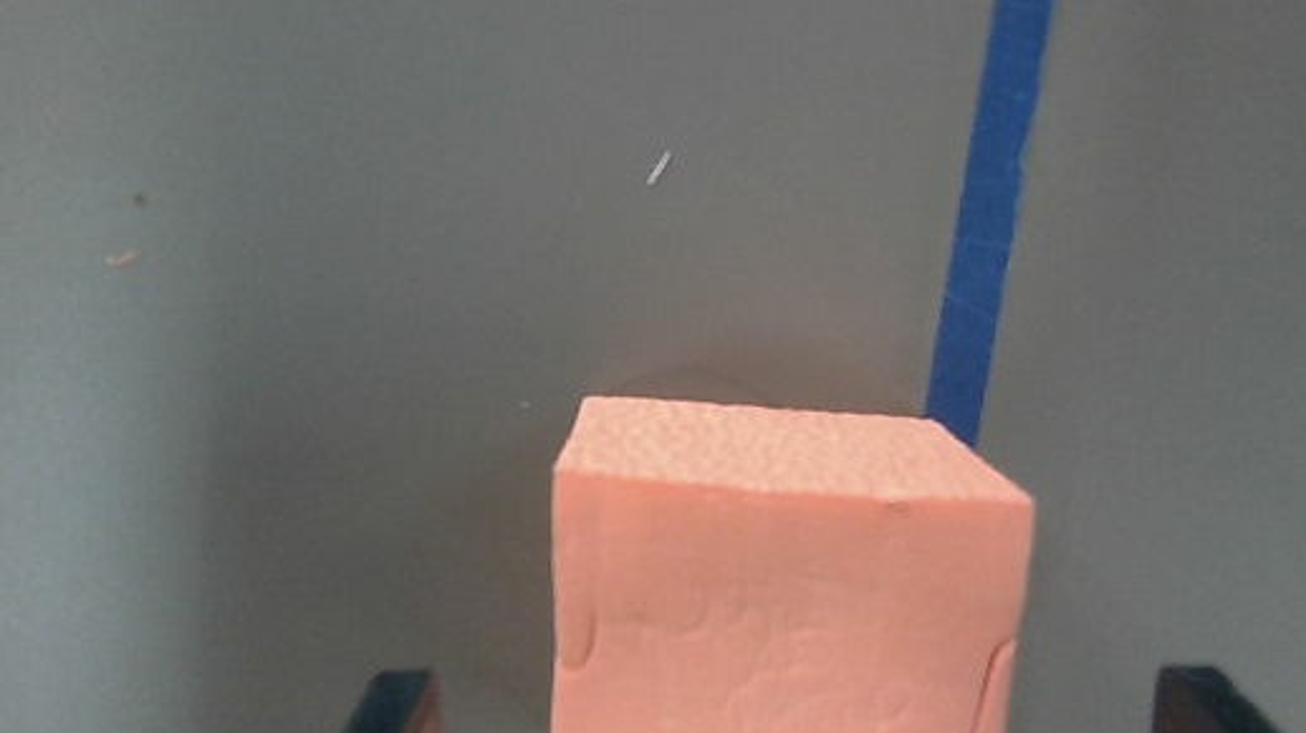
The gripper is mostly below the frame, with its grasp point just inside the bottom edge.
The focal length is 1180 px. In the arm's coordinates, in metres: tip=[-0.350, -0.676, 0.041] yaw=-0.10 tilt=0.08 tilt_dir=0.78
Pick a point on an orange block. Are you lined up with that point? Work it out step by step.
Orange block: pixel (791, 585)
Where the gripper would land: (793, 703)
Offset right in the image ≈ -0.001 m
Offset up in the image ≈ 0.020 m
Image right, in the arm's axes = (cos(yaw), sin(yaw)) = (cos(-0.10), sin(-0.10)) = (0.995, -0.100)
Image up, in the arm's axes = (-sin(yaw), cos(yaw)) = (0.100, 0.995)
Move = offset right × image right + offset up × image up = -0.001 × (0.995, -0.100) + 0.020 × (0.100, 0.995) = (0.001, 0.020) m
New position = tip + move = (-0.350, -0.676) + (0.001, 0.020) = (-0.349, -0.656) m
Length of the move = √(0.001² + 0.020²) = 0.02002 m
Lined up (within 0.02 m)? 0.02002 ≥ 0.02, so no
